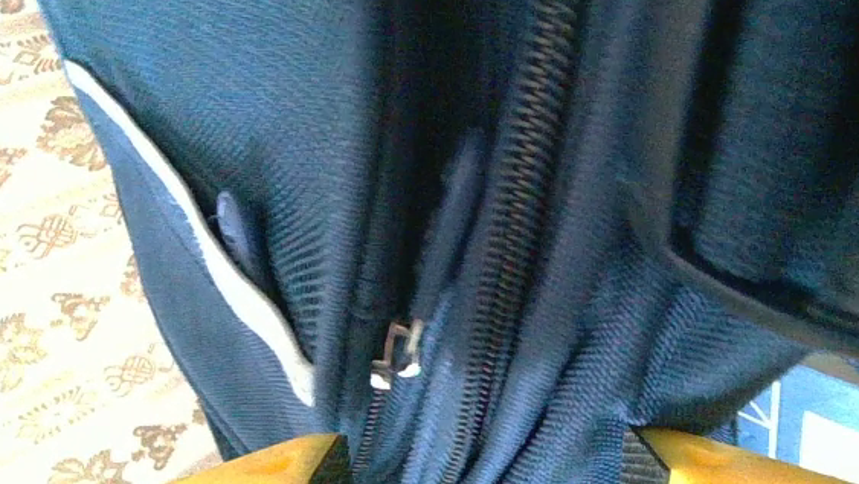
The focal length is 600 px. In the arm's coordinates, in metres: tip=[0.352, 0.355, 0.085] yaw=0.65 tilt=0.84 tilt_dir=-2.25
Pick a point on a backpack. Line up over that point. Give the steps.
Backpack: at (508, 162)
Where the gripper would land: (488, 457)
Gap right in the image ~ -0.004 m
Gap up in the image ~ 0.048 m
Image right, in the arm's axes = (cos(yaw), sin(yaw)) = (cos(0.65), sin(0.65)) = (0.796, 0.605)
Image up, in the arm's axes = (-sin(yaw), cos(yaw)) = (-0.605, 0.796)
Move = gap right * image right + gap up * image up = -0.004 * (0.796, 0.605) + 0.048 * (-0.605, 0.796) = (-0.032, 0.036) m
New position = tip + move = (0.352, 0.355) + (-0.032, 0.036) = (0.320, 0.391) m
Length of the move = sqrt((-0.032)**2 + 0.036**2) = 0.048 m
Lined up before moving (within 0.02 m)? 0.048 >= 0.02, so no
